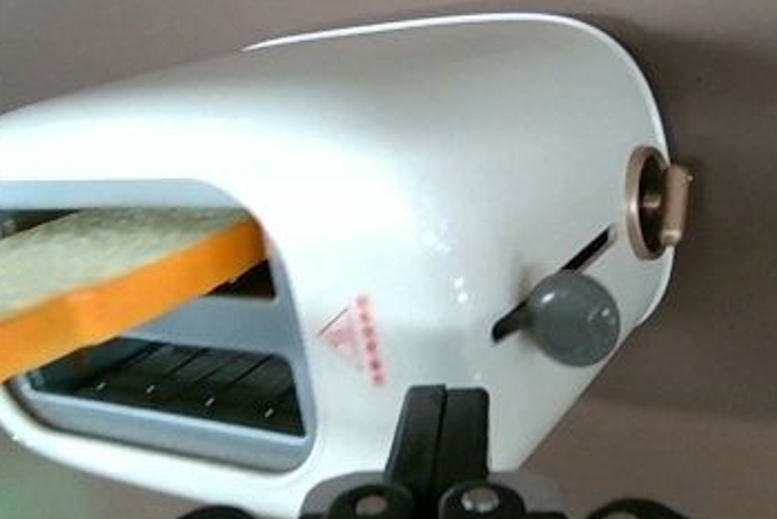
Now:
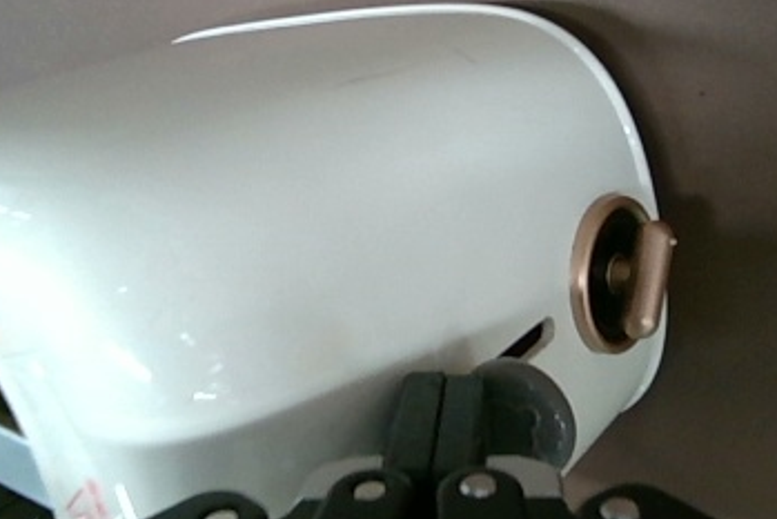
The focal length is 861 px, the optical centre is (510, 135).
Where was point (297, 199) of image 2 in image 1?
[479, 124]
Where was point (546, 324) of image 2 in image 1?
[612, 231]
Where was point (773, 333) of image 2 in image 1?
[751, 256]
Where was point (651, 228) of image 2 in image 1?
[674, 168]
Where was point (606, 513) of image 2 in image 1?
on the gripper
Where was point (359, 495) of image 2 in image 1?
on the gripper
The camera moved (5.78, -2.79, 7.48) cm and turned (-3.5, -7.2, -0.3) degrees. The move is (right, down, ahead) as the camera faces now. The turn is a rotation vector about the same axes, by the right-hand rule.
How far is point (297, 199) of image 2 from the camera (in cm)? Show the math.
Same point in image 1: (479, 124)
Lens distortion: small
Corrected for the turn = (479, 124) rotated by (3.5, 7.2, 0.3) degrees = (588, 71)
Disparity in x = 588 - 297 = 291 px
Pixels from centre = 588 - 510 = 78 px
Depth = (focal length · move right - pixels from centre · move ahead) / disparity = (861 · 5.78 - 78 · 7.48) / 291 = (4976.58 - 583.44) / 291 = 4393.14 / 291 = 15.1 cm
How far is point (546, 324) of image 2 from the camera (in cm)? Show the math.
Same point in image 1: (612, 231)
Lens distortion: small
Corrected for the turn = (612, 231) rotated by (3.5, 7.2, 0.3) degrees = (723, 180)
Disparity in x = 723 - 546 = 177 px
Pixels from centre = 723 - 510 = 213 px
Depth = (focal length · move right - pixels from centre · move ahead) / disparity = (861 · 5.78 - 213 · 7.48) / 177 = (4976.58 - 1593.24) / 177 = 3383.34 / 177 = 19.1 cm
